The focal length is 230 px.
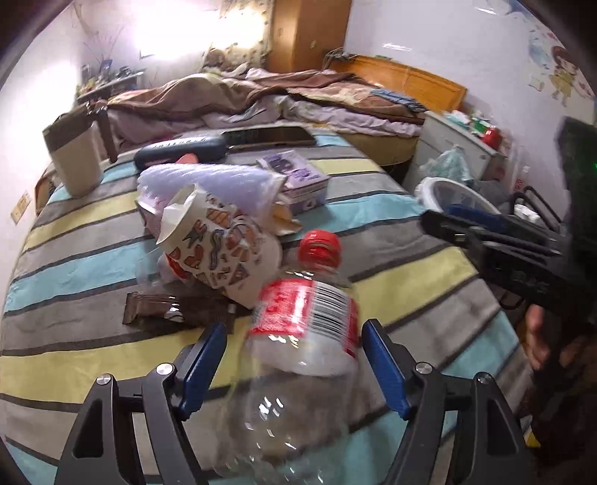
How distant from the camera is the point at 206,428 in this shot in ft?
0.337

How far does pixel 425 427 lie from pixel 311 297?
7.3cm

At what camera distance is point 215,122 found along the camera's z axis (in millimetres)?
666

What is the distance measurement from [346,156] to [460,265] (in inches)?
9.69

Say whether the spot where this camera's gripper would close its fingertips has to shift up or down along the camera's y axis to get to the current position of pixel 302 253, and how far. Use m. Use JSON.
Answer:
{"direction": "up", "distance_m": 0.040}

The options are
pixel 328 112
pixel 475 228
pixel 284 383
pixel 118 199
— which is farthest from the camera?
pixel 328 112

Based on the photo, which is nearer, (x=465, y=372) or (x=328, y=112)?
(x=465, y=372)

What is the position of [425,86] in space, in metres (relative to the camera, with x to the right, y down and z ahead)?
(0.857, -1.159, 1.004)

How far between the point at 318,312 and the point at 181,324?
10.5cm

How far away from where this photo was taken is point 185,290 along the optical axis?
0.156 metres

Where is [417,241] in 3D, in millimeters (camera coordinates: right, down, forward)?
(135, -22, 231)

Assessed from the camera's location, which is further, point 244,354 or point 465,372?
point 465,372

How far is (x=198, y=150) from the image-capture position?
278 mm

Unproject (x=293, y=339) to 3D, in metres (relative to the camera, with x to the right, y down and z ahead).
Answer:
(-0.001, 0.032, 0.090)

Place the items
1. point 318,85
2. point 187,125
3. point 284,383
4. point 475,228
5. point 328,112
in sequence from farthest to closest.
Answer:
point 318,85, point 328,112, point 187,125, point 475,228, point 284,383

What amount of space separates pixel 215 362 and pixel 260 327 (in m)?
0.028

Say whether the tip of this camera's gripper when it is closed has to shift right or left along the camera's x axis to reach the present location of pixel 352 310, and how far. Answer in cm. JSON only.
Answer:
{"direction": "right", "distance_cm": 2.8}

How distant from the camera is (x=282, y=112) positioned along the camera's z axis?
748 millimetres

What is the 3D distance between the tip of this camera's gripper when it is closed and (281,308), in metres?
0.034

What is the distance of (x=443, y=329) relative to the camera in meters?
0.163

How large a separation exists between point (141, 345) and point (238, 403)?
0.099m

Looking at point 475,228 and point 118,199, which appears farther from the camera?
point 118,199

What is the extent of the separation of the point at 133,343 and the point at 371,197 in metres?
0.289

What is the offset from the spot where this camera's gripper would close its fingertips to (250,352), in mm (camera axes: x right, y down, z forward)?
(-20, 5, -38)

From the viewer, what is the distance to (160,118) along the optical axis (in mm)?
564

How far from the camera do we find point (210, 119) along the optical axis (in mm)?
666

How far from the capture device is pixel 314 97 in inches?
33.59
